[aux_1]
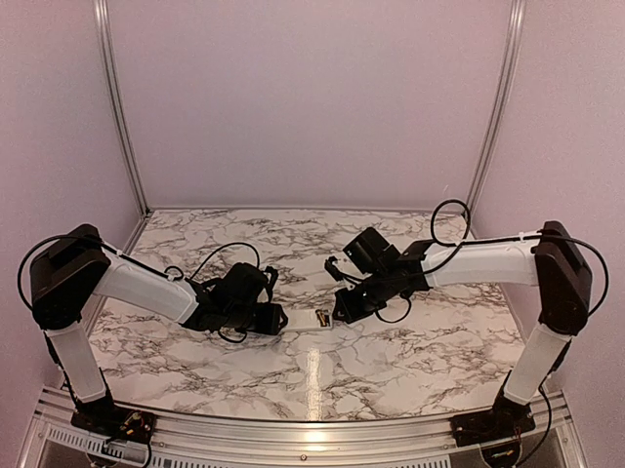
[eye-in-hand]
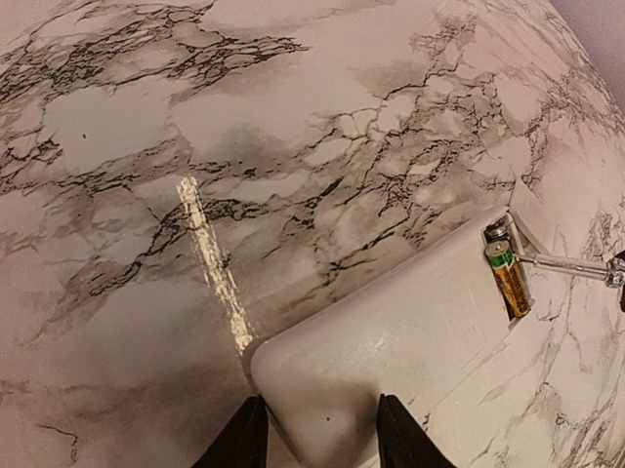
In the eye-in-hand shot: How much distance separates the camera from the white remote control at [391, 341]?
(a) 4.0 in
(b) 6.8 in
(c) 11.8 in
(a) 4.0 in
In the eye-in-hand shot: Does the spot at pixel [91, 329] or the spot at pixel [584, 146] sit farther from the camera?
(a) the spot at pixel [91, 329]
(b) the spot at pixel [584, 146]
(b) the spot at pixel [584, 146]
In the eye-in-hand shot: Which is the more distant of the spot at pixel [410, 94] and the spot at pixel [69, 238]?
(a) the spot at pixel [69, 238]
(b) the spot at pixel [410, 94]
(b) the spot at pixel [410, 94]
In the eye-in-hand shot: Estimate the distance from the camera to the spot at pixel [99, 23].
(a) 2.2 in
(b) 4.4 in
(b) 4.4 in
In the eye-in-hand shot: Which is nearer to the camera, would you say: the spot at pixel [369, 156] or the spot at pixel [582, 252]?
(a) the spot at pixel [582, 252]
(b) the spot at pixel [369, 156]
(b) the spot at pixel [369, 156]
